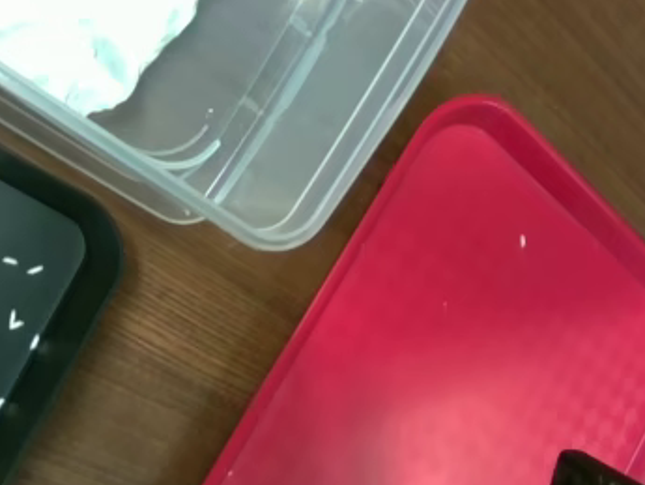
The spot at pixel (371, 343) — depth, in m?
0.330 metres
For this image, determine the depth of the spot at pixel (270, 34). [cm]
29.3 centimetres
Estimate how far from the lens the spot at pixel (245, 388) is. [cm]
30.1 centimetres
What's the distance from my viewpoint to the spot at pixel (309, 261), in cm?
31.4 centimetres
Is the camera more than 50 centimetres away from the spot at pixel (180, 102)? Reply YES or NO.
NO
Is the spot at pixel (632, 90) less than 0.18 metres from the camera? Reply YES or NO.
NO
